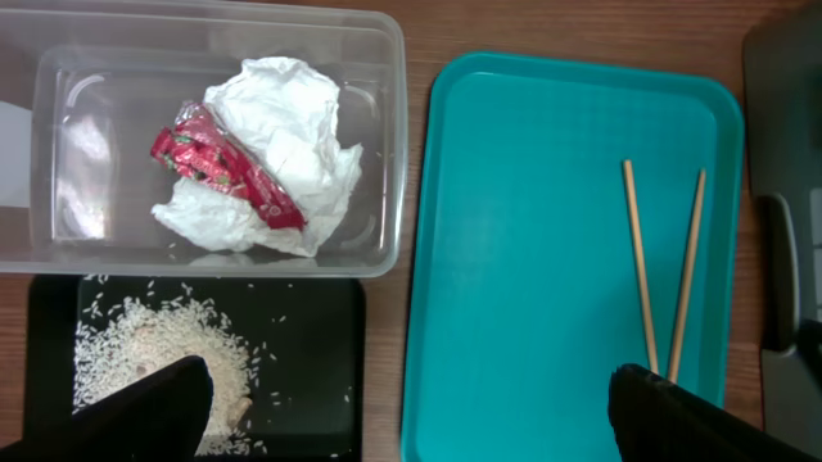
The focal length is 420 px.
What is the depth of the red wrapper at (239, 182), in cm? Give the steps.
Physical size ≈ 12.2 cm
Edges: (175, 129), (293, 226)
Apparent size = sqrt((293 - 175)^2 + (226 - 129)^2) = 153 px
Distance from the camera = focal length * physical size / apparent size = 420 * 12.2 / 153 = 33.5 cm
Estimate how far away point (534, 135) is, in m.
0.400
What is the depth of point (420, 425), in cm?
38.8
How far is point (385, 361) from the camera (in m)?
0.388
